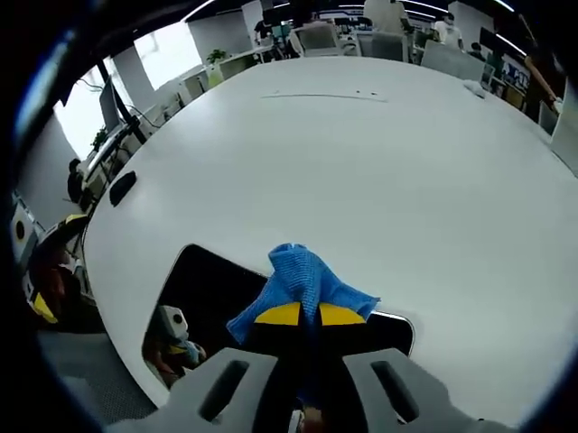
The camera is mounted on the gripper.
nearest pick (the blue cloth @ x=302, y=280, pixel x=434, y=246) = the blue cloth @ x=302, y=280
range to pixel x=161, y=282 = 6.5 inches
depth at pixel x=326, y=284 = 4.2 inches
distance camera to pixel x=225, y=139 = 12.1 inches
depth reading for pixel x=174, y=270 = 6.6 inches
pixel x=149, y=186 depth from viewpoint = 11.4 inches
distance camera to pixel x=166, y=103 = 112.6 inches
